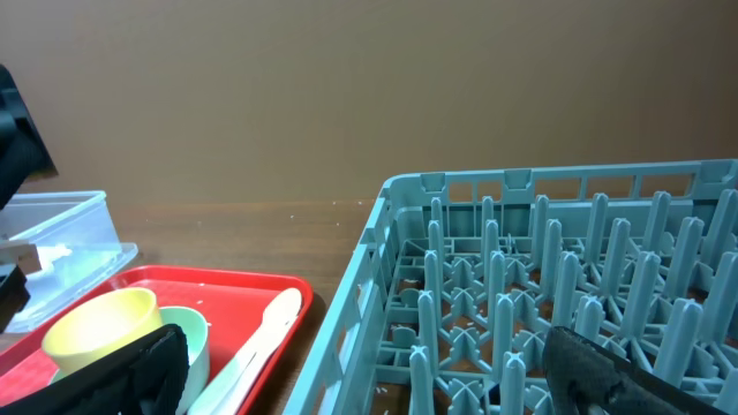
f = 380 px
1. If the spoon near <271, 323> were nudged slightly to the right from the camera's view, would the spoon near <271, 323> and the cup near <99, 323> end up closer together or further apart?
further apart
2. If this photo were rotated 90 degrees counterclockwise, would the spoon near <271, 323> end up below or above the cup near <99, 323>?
above
